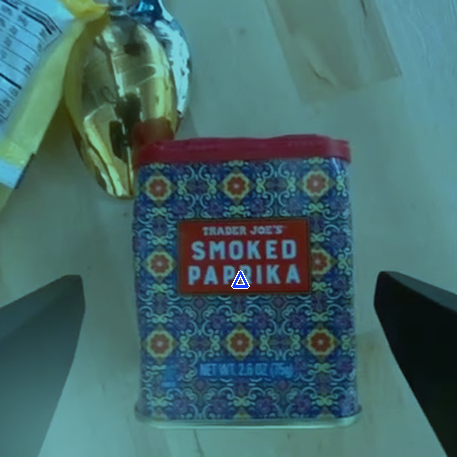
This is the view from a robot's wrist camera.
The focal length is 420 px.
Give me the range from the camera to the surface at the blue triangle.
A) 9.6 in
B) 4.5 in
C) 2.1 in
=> B) 4.5 in
